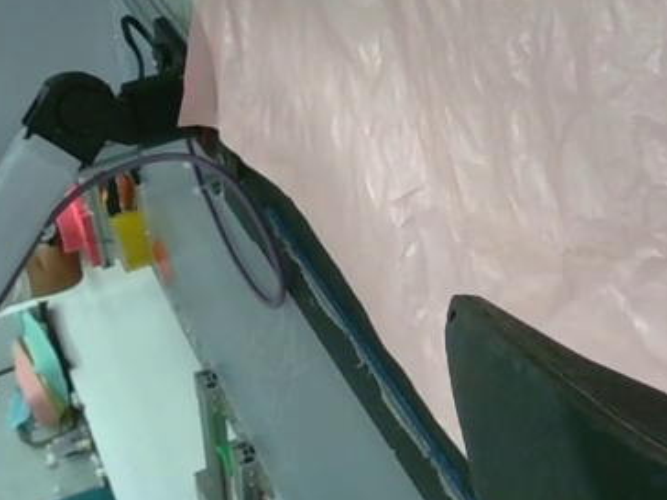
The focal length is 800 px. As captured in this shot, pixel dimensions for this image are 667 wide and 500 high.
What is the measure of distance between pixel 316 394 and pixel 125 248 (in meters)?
0.631

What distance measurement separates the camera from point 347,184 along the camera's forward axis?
460 mm

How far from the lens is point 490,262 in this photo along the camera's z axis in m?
0.376

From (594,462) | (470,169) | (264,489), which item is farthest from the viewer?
(264,489)

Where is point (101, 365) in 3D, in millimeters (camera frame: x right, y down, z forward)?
(-919, 455, 3079)

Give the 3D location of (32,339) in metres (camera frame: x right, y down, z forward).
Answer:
(-1.282, 0.382, 3.271)

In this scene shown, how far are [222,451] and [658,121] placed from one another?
0.949 meters

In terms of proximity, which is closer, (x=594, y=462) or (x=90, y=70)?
(x=594, y=462)

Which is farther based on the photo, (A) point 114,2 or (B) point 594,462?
(A) point 114,2

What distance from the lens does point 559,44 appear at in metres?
0.289

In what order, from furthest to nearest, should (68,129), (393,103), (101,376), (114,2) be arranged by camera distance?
(101,376) → (114,2) → (68,129) → (393,103)

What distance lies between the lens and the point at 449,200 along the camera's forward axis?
385 mm

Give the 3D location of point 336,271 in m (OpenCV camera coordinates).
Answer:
(0.000, 0.015, 0.556)

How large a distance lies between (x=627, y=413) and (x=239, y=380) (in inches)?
34.63

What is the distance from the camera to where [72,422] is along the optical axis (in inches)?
126.04

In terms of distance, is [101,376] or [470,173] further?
[101,376]

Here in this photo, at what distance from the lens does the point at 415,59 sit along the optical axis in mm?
373

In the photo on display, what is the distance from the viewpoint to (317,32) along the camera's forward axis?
43.8 centimetres

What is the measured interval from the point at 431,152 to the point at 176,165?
551 millimetres

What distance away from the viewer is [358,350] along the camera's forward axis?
0.555 m

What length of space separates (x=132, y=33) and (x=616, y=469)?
0.868m

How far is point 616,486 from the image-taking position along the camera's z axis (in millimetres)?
86

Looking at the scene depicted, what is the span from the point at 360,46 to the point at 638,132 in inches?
7.02
